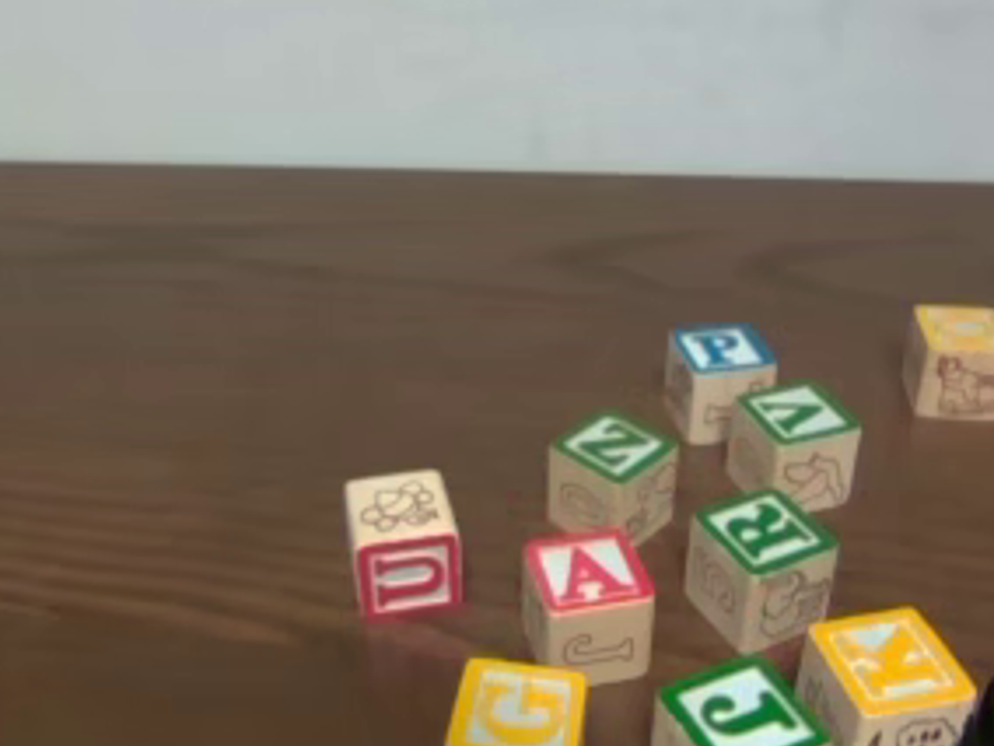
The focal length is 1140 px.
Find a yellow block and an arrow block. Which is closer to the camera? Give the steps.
Yellow block: pixel (516, 719), depth ~ 26.6 cm
Arrow block: pixel (586, 583), depth ~ 30.4 cm
Compare the depths: 26.6 < 30.4
Closer to the camera: yellow block
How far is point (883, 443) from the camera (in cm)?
39.7
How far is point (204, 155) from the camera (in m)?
0.65
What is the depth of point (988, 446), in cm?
39.4
